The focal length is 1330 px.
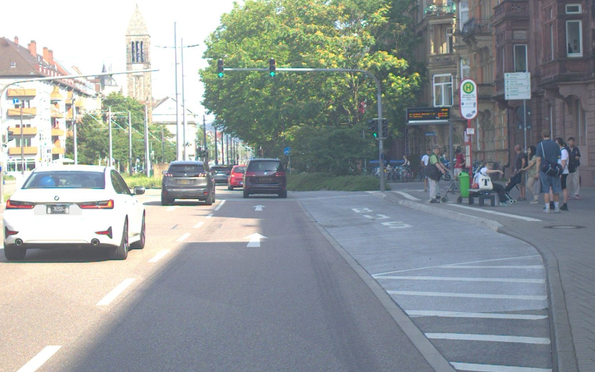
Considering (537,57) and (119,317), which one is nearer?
(119,317)

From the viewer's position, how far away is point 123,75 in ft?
191

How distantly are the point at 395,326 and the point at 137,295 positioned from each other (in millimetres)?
3771

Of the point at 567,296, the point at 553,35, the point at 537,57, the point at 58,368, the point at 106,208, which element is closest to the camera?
the point at 58,368

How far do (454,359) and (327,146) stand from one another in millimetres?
59175

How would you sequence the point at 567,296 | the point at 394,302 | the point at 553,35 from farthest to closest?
the point at 553,35, the point at 394,302, the point at 567,296

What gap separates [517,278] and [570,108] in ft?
145

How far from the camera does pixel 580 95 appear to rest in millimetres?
54627

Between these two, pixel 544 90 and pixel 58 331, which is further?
pixel 544 90

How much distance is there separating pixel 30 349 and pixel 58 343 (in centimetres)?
43

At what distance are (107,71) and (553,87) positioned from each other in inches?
800

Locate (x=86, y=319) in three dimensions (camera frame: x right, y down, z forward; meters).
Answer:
(-1.99, 1.25, 12.49)

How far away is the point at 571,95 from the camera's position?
54693mm

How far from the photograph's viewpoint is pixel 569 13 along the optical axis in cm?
5198

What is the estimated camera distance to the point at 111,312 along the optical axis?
1293cm

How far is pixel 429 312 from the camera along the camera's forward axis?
1291 cm

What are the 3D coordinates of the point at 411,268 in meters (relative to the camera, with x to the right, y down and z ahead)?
(1.52, 1.09, 17.67)

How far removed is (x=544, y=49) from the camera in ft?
204

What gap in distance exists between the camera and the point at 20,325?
39.5ft

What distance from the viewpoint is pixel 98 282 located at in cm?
1610

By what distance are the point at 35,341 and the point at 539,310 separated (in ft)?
15.5

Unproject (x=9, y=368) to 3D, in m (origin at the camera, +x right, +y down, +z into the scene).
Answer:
(-2.09, 1.31, 9.60)

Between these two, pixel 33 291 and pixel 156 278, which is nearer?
pixel 33 291
